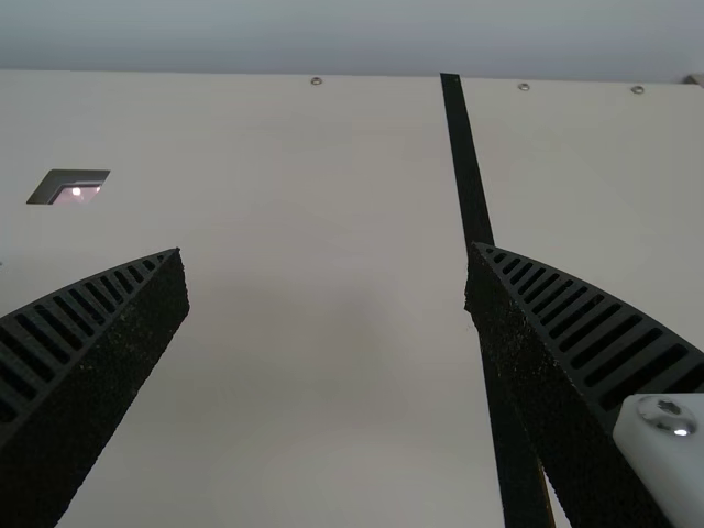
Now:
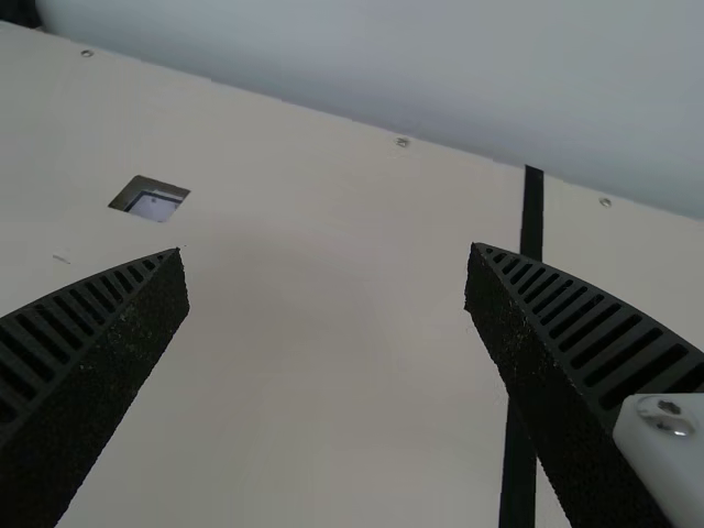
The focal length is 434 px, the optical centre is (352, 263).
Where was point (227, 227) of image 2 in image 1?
[155, 194]
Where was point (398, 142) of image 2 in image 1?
[312, 81]
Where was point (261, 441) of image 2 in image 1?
[231, 371]
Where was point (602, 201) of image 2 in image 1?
[520, 87]
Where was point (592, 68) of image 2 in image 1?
out of view
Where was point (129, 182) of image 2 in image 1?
[44, 177]
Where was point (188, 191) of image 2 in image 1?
[108, 172]
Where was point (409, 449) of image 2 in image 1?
[382, 340]
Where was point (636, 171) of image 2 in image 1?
[546, 56]
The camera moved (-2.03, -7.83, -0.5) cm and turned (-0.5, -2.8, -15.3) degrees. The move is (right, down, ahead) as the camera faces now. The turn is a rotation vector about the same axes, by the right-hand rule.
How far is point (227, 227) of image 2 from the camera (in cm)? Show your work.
In image 1: (155, 194)
Lens distortion: small
Without the rotation = (155, 194) rotated by (0.5, 2.8, 15.3) degrees = (204, 146)
Parallax in y = 146 - 227 = -81 px
Pixels from centre = 146 - 263 = -117 px
Depth = (focal length * move down - pixels from centre * move ahead) / parallax = (434 * (-7.83) - (-117) * (-0.5)) / (-81) = (-3398.22 - 58.5) / (-81) = -3456.72 / (-81) = 42.7 cm
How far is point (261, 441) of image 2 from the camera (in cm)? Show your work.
In image 1: (231, 371)
Lens distortion: small
Without the rotation = (231, 371) rotated by (0.5, 2.8, 15.3) degrees = (230, 333)
Parallax in y = 333 - 441 = -108 px
Pixels from centre = 333 - 263 = 70 px
Depth = (focal length * move down - pixels from centre * move ahead) / parallax = (434 * (-7.83) - 70 * (-0.5)) / (-108) = (-3398.22 - (-35)) / (-108) = -3363.22 / (-108) = 31.1 cm
